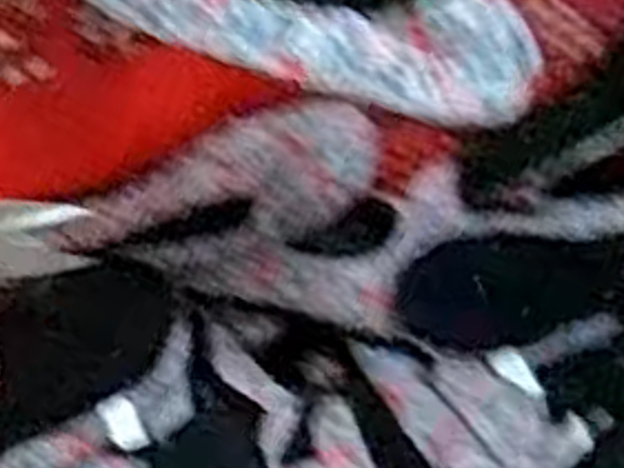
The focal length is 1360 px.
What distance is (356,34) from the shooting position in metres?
0.649

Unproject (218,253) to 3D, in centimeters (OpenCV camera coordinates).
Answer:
(-6.3, 1.4, 91.5)

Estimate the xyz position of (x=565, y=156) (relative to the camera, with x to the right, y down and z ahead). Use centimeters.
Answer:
(18.9, -5.8, 103.2)

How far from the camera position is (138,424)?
2.929 ft

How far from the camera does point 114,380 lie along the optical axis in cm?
90.5

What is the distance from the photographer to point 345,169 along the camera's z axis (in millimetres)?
913

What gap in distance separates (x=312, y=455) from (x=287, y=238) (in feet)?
0.483

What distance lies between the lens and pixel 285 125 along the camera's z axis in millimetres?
898

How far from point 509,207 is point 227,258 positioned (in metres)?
0.249

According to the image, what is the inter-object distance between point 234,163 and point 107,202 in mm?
88

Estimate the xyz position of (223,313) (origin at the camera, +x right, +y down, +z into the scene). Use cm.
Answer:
(-6.4, 5.7, 96.9)

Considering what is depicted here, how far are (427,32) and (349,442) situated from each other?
12.62 inches

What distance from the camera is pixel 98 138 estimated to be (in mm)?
929

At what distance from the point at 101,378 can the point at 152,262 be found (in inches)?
3.38

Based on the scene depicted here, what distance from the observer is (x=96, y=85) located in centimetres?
89.7

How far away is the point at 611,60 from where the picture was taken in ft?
3.390

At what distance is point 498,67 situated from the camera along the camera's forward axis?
65.0 cm
